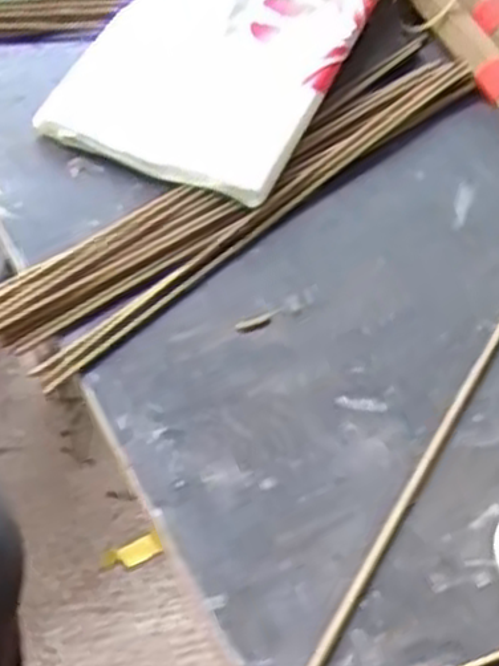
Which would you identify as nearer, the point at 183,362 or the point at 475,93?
the point at 183,362

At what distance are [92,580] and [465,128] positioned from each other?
50.6cm

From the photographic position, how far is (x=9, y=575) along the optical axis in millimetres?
406

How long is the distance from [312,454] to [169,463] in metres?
0.062

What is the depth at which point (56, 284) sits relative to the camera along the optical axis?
463 mm

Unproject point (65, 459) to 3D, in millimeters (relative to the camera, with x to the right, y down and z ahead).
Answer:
(-169, 116, 901)

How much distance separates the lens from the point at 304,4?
0.572m

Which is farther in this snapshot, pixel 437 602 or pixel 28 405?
pixel 28 405

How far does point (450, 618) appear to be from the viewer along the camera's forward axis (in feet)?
1.282

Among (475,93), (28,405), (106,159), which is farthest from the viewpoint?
(28,405)

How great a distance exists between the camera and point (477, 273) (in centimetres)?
49.6

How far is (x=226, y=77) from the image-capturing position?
0.528m

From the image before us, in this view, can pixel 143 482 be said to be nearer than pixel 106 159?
Yes

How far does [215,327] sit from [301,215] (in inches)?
3.24

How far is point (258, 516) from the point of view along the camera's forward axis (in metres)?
0.409

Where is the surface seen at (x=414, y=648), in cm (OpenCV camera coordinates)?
(6.4, 12.2, 38.3)

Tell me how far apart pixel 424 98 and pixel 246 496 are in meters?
0.267

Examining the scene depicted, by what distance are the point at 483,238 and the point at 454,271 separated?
0.104ft

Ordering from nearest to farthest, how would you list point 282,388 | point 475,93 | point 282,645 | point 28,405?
1. point 282,645
2. point 282,388
3. point 475,93
4. point 28,405

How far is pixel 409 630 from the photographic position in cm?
38.7

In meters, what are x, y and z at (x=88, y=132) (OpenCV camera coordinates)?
(-0.083, -0.104, 0.511)

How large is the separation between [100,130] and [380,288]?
0.165m

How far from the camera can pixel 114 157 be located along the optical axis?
50.7cm
